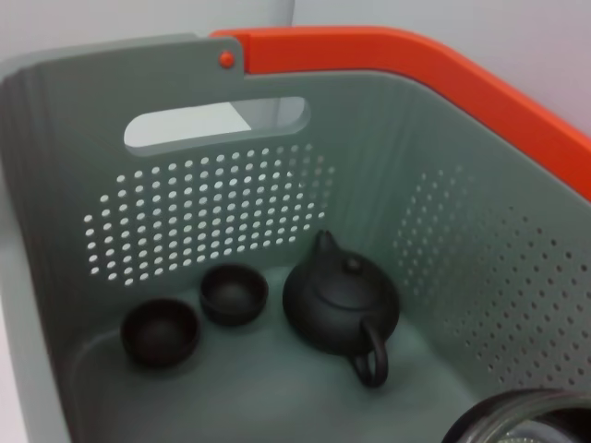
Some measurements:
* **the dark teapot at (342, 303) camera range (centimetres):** 37.1
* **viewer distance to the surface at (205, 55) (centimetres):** 29.8
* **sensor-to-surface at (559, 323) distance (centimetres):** 31.8
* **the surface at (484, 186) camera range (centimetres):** 33.5
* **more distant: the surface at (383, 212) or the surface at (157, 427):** surface at (383, 212)
